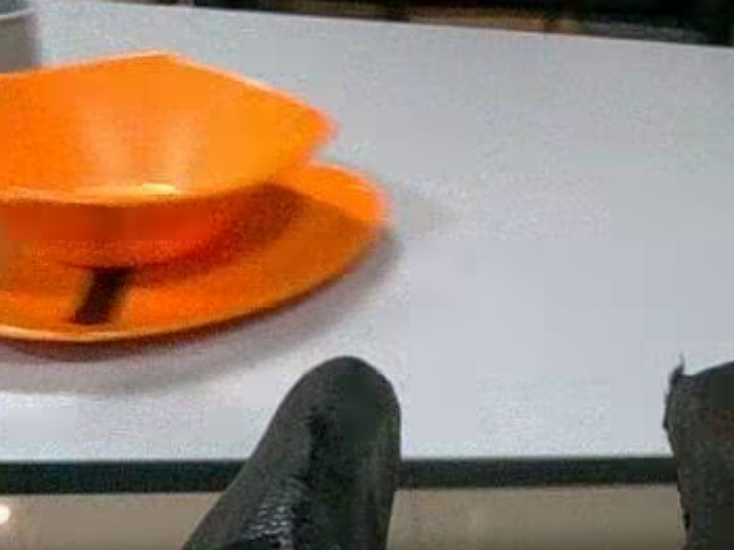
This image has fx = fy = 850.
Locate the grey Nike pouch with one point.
not in view
